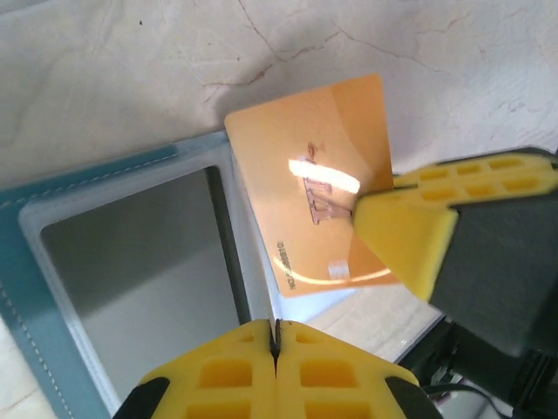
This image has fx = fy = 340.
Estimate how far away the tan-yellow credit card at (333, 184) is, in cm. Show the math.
Real size ≈ 5.4 cm
Edge pixels: (248, 196), (391, 177)
Size in the image = √((391 - 248)² + (196 - 177)²) = 144 px
Depth = focal length × real size / size in the image = 340 × 5.4 / 144 = 12.8 cm
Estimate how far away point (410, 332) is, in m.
0.286
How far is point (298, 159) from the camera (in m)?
0.124
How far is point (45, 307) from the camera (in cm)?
10.0
